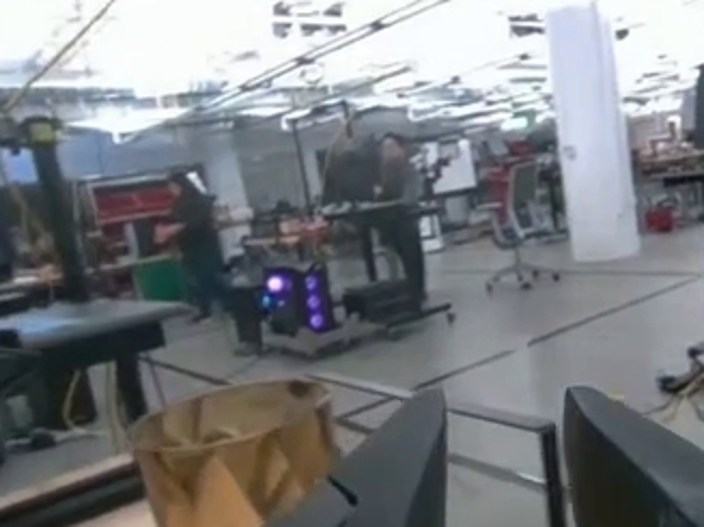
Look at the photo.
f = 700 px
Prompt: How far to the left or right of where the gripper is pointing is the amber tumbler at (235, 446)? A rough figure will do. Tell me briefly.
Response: 9cm left, roughly.

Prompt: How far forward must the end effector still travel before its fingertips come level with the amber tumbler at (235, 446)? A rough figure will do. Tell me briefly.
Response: About 15cm.

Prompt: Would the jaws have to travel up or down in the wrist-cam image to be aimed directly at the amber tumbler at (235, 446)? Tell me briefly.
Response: Down.

